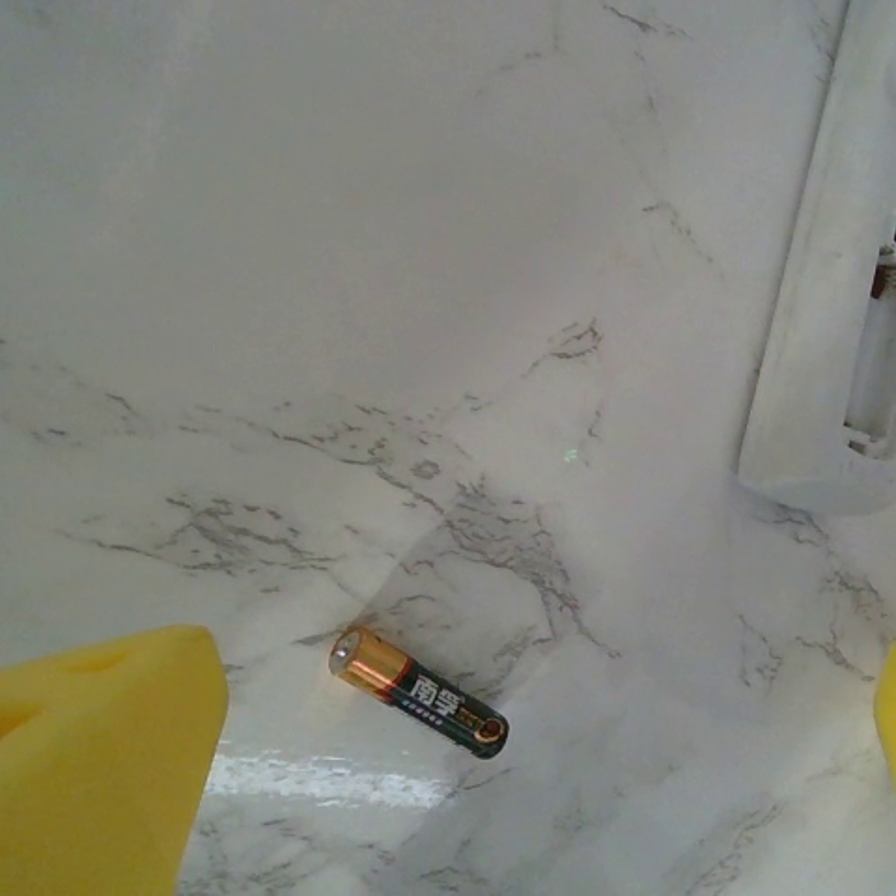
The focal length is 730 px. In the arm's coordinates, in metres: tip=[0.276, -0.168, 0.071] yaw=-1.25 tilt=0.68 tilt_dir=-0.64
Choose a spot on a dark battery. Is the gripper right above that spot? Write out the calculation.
Dark battery: at (366, 661)
Spot straight below the gripper: (384, 553)
Gap right in the image ≈ -0.007 m
Gap up in the image ≈ -0.018 m
Image right, in the arm's axes = (cos(yaw), sin(yaw)) = (cos(-1.25), sin(-1.25)) = (0.315, -0.949)
Image up, in the arm's axes = (-sin(yaw), cos(yaw)) = (0.949, 0.315)
Move = gap right * image right + gap up * image up = -0.007 * (0.315, -0.949) + (-0.018) * (0.949, 0.315) = (-0.019, 0.001) m
New position = tip + move = (0.276, -0.168) + (-0.019, 0.001) = (0.257, -0.167) m
Distance to move = sqrt((-0.019)^2 + 0.001^2) = 0.019 m
Lined up (within 0.02 m)? 0.019 < 0.02, so yes
